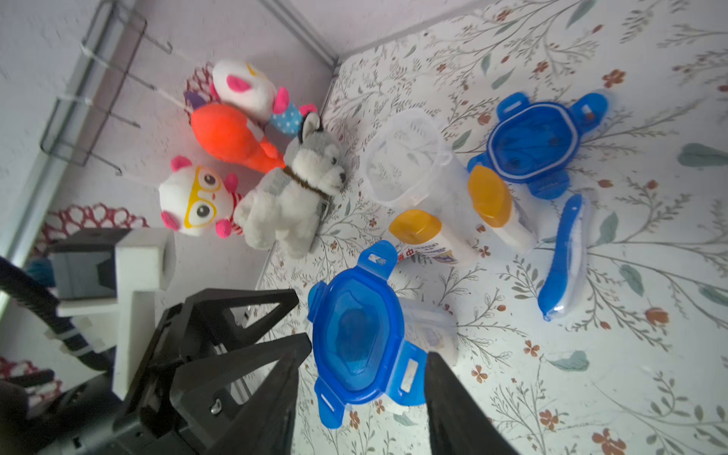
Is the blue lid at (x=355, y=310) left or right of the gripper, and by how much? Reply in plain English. About 6 millimetres to the left.
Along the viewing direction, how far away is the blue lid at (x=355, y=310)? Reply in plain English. Around 189 millimetres.
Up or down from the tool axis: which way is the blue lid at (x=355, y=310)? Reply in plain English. Move the gripper down.
